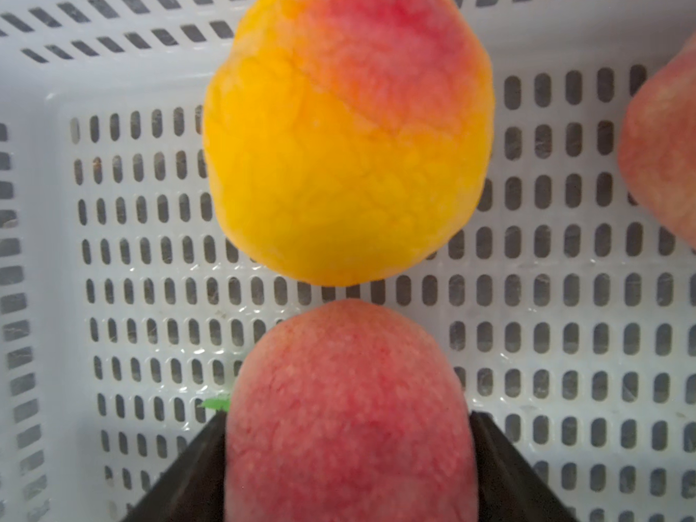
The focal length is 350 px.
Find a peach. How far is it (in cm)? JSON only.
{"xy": [351, 477], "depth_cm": 7.0}
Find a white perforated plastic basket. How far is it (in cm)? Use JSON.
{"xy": [57, 306], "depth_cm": 14.9}
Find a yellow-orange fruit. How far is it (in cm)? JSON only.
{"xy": [351, 101], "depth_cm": 6.0}
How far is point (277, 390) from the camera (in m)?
0.078
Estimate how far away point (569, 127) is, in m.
0.115
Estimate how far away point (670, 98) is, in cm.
8.0
